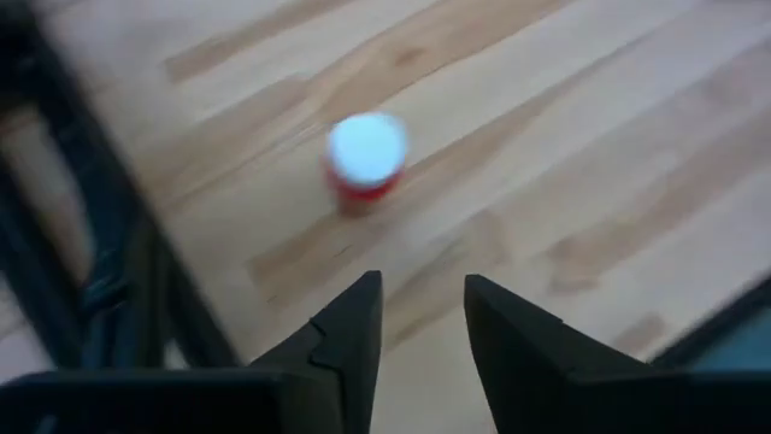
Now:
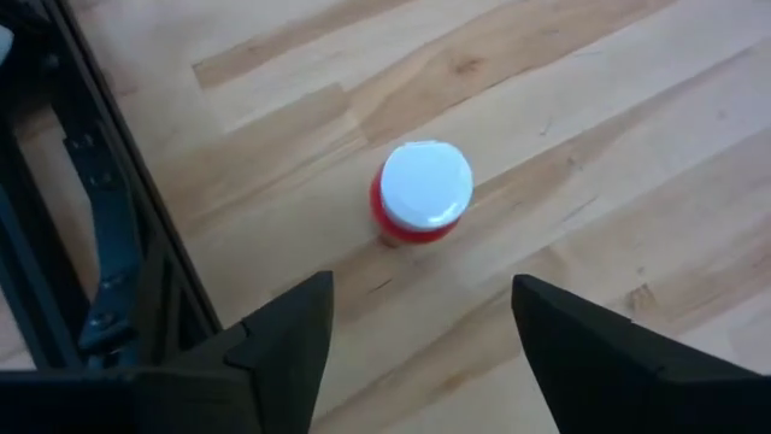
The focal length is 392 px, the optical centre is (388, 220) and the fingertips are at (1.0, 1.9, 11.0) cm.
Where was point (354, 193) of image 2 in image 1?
[315, 172]
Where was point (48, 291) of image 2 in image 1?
[42, 267]
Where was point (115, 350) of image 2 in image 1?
[118, 303]
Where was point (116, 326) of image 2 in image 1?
[117, 283]
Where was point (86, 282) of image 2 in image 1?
[72, 258]
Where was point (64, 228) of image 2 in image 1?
[48, 213]
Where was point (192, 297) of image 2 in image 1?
[176, 271]
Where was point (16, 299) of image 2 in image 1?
[13, 276]
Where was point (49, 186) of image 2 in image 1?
[31, 176]
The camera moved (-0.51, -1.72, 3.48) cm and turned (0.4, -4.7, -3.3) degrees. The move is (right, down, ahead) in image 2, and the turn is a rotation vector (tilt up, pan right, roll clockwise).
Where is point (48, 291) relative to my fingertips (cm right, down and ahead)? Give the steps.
Match in image 1: (42, 267)
Lens distortion: small
With the camera's turn undone = (42, 267) rotated by (-0.4, 4.7, 3.3) degrees = (93, 249)
Parallax in x = 93 − 48 = 45 px
Pixels from centre = 93 − 388 = -295 px
Depth = (focal length × move right − pixels from centre × move ahead) / parallax = (392 × (-0.51) − (-295) × 3.48) / 45 = (-199.92 − (-1026.6)) / 45 = 826.68 / 45 = 18.4 cm
Right of the camera ≈ -16.2 cm
Down from the camera ≈ 3.4 cm
Offset = (right, down, depth) − fingertips = (-16.2, 3.4, 18.4) − (1.0, 1.9, 11.0) = (-17.2, 1.5, 7.4) cm
If I closed now, would that point be between the fingertips? no
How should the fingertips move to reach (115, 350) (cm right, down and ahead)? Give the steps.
Match in image 1: (118, 303)
Lens distortion: small
With the camera's turn undone = (118, 303) rotated by (-0.4, 4.7, 3.3) degrees = (159, 288)
Parallax in y = 288 − 350 = -62 px
Pixels from centre = 288 − 220 = 68 px
Depth = (focal length × move down − pixels from centre × move ahead) / parallax = (392 × (-1.72) − 68 × 3.48) / (-62) = (-674.24 − 236.64) / (-62) = -910.88 / (-62) = 14.7 cm
Right of the camera ≈ -10.4 cm
Down from the camera ≈ 4.9 cm
Offset = (right, down, depth) − fingertips = (-10.4, 4.9, 14.7) − (1.0, 1.9, 11.0) = (-11.4, 3.0, 3.7) cm
If I closed now, would that point be between the fingertips? no
